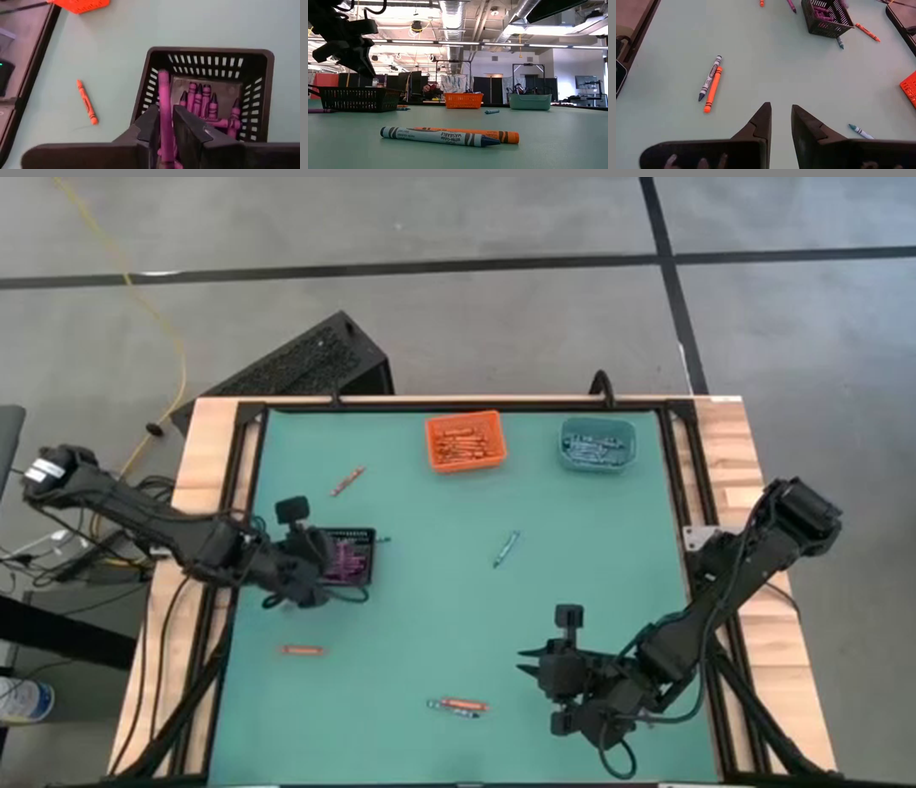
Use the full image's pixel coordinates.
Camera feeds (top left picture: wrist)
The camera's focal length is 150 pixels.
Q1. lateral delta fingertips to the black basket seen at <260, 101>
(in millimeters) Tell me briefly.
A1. Roughly 81 mm right for the black basket seen at <260, 101>.

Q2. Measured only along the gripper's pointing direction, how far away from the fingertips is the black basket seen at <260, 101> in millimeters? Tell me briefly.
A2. Looks like 17 mm.

